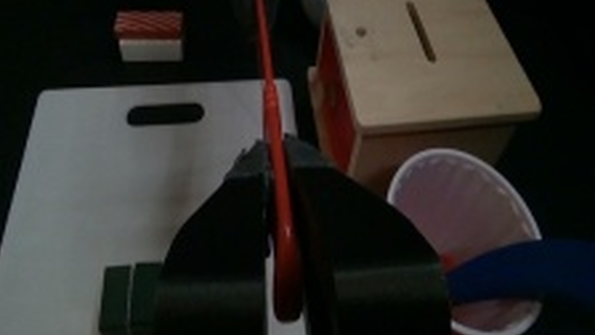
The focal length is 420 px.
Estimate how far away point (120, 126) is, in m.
0.419
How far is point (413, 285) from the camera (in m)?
0.072
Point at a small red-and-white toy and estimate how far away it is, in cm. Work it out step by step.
Location: (150, 30)
Opposite edges: (115, 37), (181, 37)
Apparent size = 181 - 115 = 66 px
Actual size: about 7.2 cm
Distance = focal length * actual size / apparent size = 420 * 7.2 / 66 = 45.8 cm
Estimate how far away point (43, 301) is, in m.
0.329
